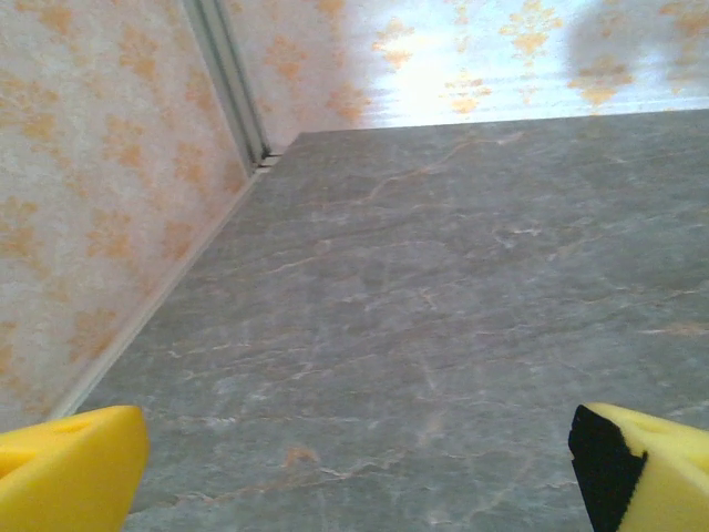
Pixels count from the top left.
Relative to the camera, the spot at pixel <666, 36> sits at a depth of 420 mm.
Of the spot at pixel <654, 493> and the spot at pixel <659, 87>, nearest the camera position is the spot at pixel <654, 493>.
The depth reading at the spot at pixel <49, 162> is 357 mm.
